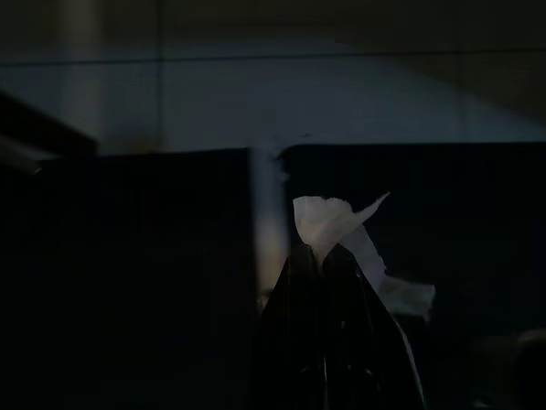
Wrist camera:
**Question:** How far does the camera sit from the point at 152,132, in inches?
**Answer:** 28

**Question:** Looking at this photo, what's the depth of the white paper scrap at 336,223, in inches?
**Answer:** 4

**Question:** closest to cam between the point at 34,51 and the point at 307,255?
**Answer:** point at 307,255

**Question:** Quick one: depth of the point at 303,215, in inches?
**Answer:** 4

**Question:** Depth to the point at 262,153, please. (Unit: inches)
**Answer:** 28

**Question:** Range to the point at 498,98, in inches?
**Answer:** 30

